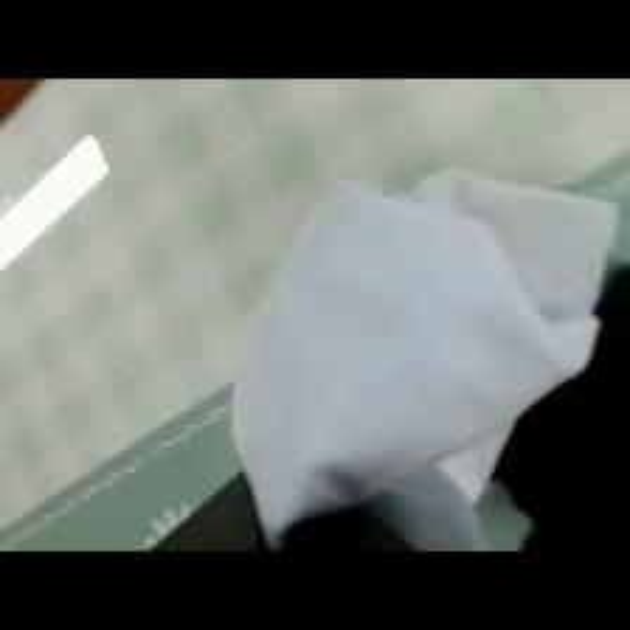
How far into the scene is the surface at 414,127, counting from the camera in meters? Number only.
0.485
Tell me the distance from the viewpoint to the surface at 116,192. [meters] Number only.
0.616
What is the depth value of the surface at 85,243 in meters? Number only.
0.636
Given the surface at 18,338 and the surface at 170,181, return the one farther from the camera.
surface at 18,338
How far off is the surface at 94,482 from whoever took this picture in meters? Number only.
0.646
Can you estimate how far the surface at 85,243 is from the surface at 414,127 in meters? Number only.
0.334
